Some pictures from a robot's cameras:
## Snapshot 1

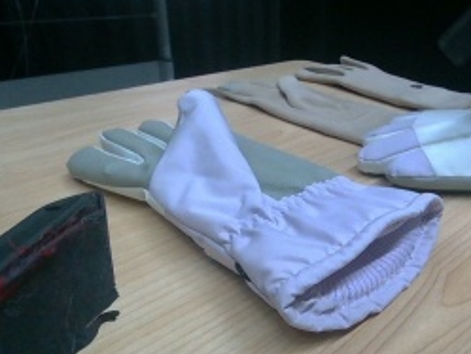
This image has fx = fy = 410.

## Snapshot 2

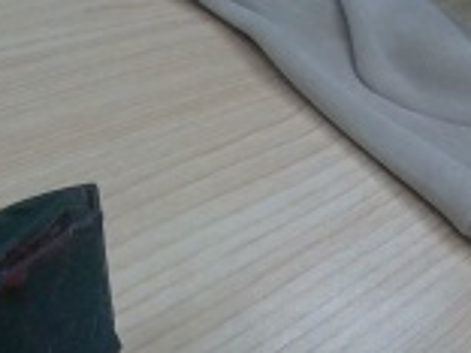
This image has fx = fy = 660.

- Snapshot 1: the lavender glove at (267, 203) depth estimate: 21 cm
